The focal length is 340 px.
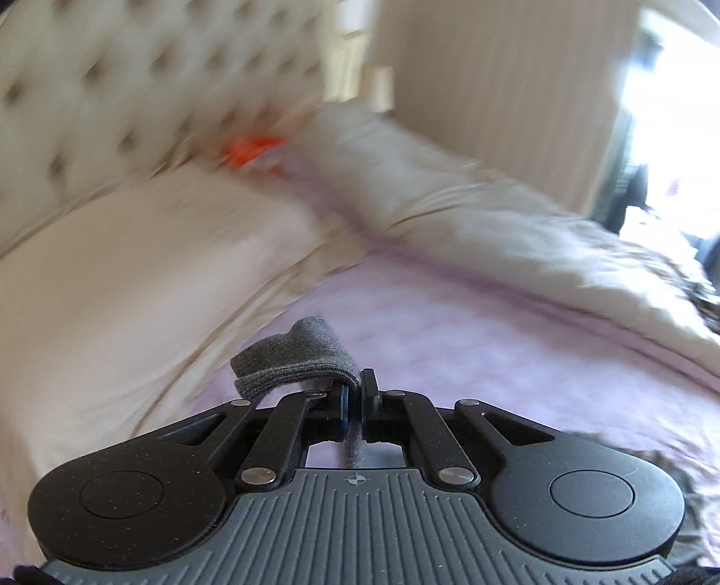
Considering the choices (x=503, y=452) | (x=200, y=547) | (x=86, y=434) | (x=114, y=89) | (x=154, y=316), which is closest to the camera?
(x=200, y=547)

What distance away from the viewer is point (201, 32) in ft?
1.654

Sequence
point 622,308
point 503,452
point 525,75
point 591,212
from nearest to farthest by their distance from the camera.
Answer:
point 503,452, point 622,308, point 525,75, point 591,212

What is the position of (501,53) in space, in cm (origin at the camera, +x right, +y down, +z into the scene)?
(90.7, -155.7, 153.4)

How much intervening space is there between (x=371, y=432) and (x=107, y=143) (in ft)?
2.225

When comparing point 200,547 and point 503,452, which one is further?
point 503,452

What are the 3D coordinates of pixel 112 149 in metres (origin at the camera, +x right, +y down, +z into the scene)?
(-0.468, -0.291, 0.466)

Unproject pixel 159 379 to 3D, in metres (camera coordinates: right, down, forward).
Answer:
(-0.238, 0.093, 0.345)

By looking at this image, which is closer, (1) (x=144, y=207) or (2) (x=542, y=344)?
(1) (x=144, y=207)

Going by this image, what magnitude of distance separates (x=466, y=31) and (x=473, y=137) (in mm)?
763

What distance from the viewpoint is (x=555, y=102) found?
150.8 centimetres

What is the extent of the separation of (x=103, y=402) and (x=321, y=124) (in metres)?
0.639

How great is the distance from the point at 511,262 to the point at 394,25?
6.029ft

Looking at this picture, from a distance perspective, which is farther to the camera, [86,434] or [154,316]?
[154,316]

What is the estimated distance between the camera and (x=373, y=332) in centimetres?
51.0

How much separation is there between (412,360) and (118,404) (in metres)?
0.392

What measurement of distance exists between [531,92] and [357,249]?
71.62 inches

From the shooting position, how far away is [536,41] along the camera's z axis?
136.8 centimetres

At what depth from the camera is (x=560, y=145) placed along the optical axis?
161.6 cm

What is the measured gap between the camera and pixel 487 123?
71.55 inches

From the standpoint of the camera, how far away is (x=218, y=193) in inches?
21.87

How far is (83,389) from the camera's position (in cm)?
25.5

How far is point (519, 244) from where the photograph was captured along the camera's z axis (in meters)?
0.664
